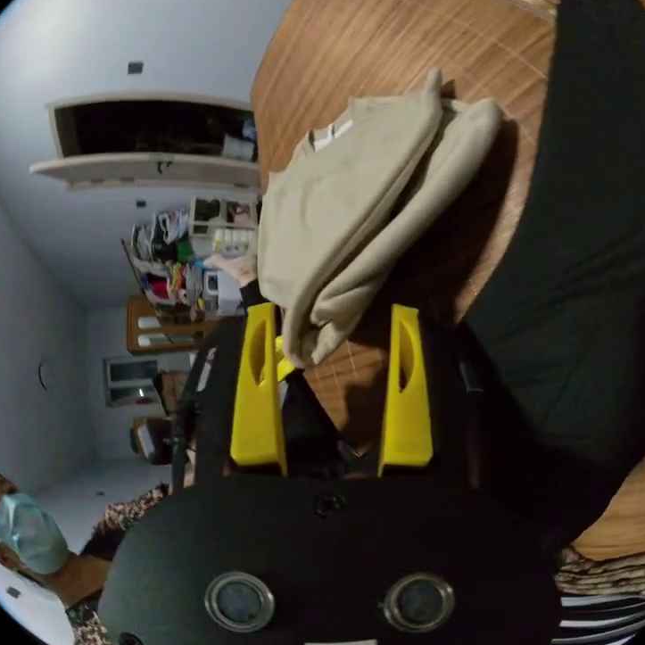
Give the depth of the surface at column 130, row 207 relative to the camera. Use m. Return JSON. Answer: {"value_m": 2.46}
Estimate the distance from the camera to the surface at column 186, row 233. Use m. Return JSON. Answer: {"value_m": 2.76}
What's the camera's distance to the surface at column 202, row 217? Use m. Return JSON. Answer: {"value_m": 2.73}
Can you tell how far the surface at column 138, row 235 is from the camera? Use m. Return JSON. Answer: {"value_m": 2.66}
